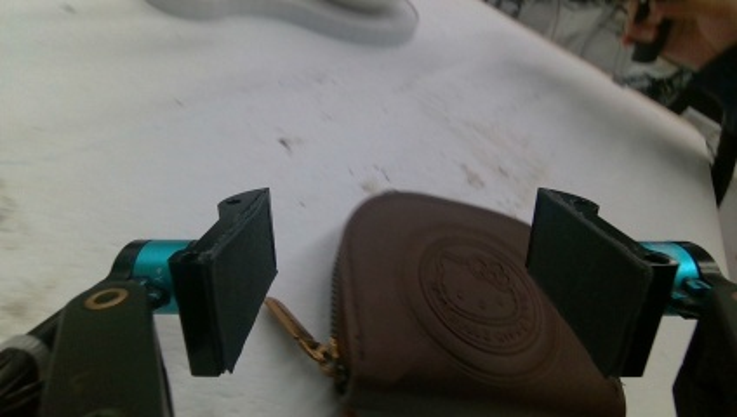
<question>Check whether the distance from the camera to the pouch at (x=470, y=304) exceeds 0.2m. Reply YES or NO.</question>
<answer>NO.</answer>
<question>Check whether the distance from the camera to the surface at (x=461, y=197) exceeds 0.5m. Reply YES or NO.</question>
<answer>NO.</answer>
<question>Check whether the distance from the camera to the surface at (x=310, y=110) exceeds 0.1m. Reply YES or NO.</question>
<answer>YES.</answer>
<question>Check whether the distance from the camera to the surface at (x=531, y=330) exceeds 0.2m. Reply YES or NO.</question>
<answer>NO.</answer>
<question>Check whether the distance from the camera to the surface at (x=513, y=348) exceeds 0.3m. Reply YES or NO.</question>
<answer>NO.</answer>
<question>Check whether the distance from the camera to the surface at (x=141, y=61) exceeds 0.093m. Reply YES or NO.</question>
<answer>YES.</answer>
